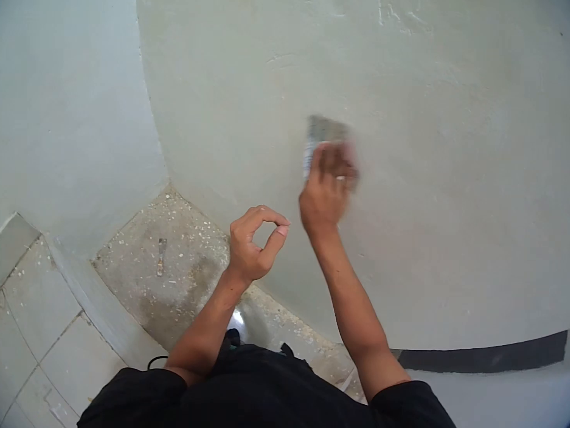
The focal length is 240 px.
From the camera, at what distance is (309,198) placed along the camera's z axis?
39.9 centimetres

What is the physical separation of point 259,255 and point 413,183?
0.795 feet

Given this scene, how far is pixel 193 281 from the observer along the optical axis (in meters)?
0.94

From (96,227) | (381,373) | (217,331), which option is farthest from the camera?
(96,227)

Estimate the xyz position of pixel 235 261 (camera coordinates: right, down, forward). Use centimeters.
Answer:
(-7.3, 7.0, 34.2)

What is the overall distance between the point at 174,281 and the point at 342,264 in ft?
2.58

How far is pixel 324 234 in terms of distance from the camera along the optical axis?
41.0cm

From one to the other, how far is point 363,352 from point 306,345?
1.20 m

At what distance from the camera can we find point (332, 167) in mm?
367

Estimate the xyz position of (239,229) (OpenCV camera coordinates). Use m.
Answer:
(-0.062, 0.022, 0.324)

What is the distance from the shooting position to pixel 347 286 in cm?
39.3

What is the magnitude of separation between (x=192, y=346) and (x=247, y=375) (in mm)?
300

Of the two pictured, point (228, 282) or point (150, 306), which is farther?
point (150, 306)

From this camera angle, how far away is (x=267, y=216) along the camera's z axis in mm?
331

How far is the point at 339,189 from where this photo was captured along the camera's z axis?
384mm

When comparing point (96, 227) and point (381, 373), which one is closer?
point (381, 373)

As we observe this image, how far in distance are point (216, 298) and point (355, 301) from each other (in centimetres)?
23.4

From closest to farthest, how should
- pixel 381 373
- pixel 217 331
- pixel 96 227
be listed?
pixel 381 373, pixel 217 331, pixel 96 227

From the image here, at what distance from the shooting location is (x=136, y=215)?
97.6 centimetres

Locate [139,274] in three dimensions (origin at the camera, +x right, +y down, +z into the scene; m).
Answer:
(-0.634, 0.273, 0.883)

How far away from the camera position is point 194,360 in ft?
1.15

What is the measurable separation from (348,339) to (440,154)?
1.130 ft
